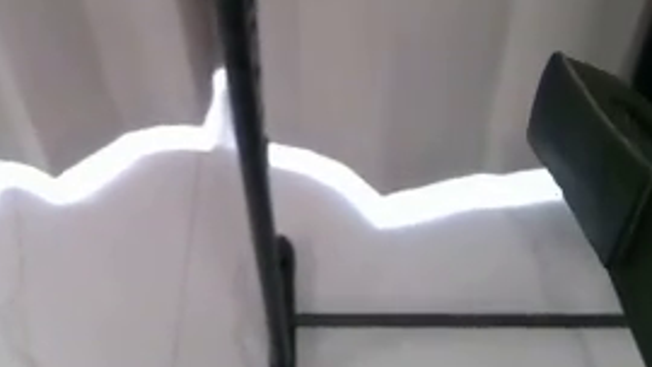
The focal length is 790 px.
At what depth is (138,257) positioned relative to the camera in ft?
3.83

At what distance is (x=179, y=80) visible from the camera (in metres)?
1.17

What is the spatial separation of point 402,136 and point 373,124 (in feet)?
0.15

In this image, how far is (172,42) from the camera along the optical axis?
3.613 ft

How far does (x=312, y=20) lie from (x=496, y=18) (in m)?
0.22

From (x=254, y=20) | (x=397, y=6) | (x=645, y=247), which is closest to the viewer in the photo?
(x=645, y=247)

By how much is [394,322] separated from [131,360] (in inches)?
14.57

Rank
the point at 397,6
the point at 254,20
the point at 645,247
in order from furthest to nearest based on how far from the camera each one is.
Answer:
the point at 397,6, the point at 254,20, the point at 645,247

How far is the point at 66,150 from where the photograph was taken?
122.1 cm

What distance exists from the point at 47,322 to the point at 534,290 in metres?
0.69

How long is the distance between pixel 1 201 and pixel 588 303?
0.88 m

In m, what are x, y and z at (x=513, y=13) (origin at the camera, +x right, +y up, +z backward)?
(0.220, 0.207, -0.985)

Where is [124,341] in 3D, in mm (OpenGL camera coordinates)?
(-288, -225, -1108)

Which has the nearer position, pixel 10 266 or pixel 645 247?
pixel 645 247

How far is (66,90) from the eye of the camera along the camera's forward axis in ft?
3.73

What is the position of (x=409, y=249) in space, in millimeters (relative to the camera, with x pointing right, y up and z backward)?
(114, -94, -1208)

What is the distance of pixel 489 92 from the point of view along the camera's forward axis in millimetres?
1102

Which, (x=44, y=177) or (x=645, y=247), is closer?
(x=645, y=247)

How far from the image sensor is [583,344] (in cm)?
114.2

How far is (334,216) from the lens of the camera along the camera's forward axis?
123.2 cm

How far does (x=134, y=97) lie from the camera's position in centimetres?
118.6

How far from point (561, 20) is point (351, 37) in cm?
25.0
